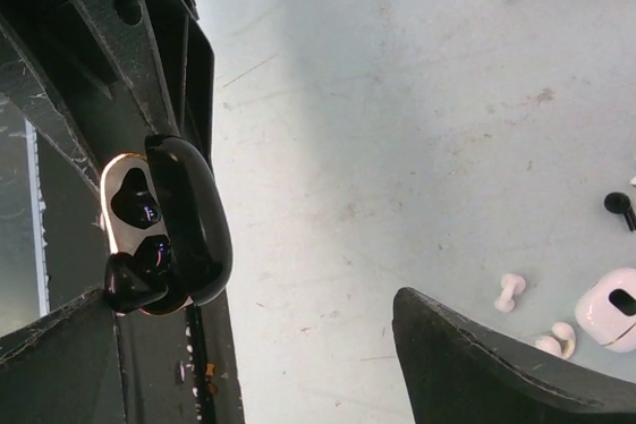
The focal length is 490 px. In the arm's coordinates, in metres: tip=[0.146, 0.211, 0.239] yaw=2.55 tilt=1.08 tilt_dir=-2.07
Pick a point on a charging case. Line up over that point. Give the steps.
Charging case: pixel (625, 307)
Going straight down, the gripper lands at: (309, 318)
Error right in the picture: about 0.209 m
Error up in the picture: about 0.004 m
Picture right, in the arm's axes = (cos(yaw), sin(yaw)) = (cos(2.55), sin(2.55)) = (-0.830, 0.558)
Picture up, in the arm's axes = (-sin(yaw), cos(yaw)) = (-0.558, -0.830)
Move = error right * picture right + error up * picture up = 0.209 * (-0.830, 0.558) + 0.004 * (-0.558, -0.830) = (-0.176, 0.113) m
New position = tip + move = (0.146, 0.211) + (-0.176, 0.113) = (-0.030, 0.324) m
Length of the move = sqrt((-0.176)^2 + 0.113^2) = 0.209 m
Lined up before moving (within 0.02 m)? 0.209 >= 0.02, so no
